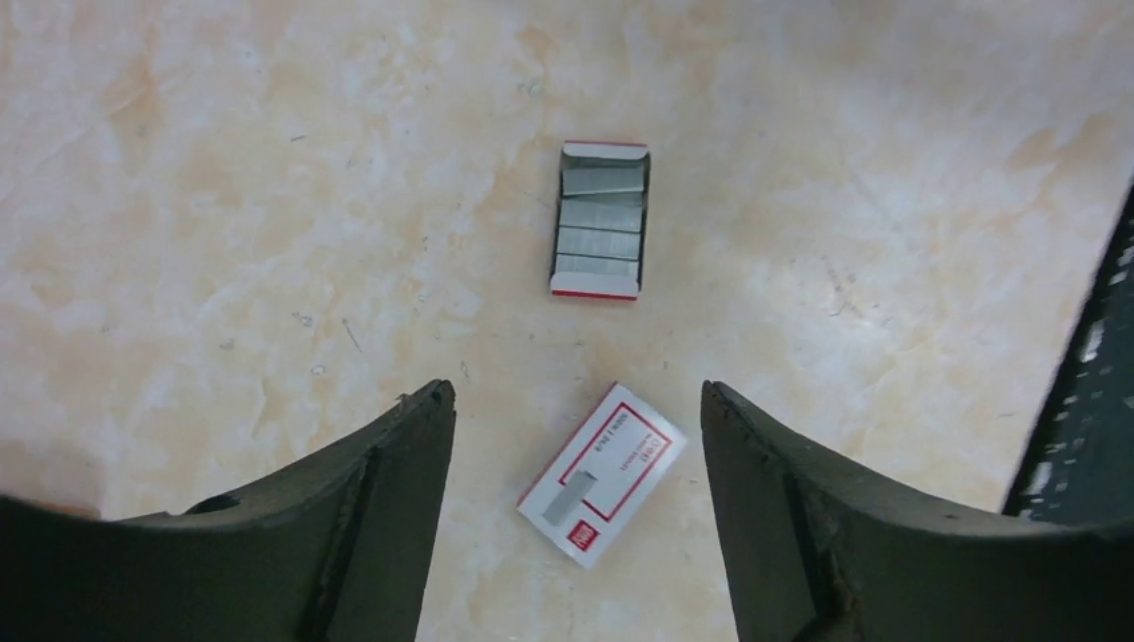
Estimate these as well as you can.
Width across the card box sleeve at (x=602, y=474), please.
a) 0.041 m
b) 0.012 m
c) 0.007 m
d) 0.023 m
a) 0.041 m
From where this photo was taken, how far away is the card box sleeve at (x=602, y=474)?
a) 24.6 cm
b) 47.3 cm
a) 24.6 cm
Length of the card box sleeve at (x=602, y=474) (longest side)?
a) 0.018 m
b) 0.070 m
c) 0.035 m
b) 0.070 m
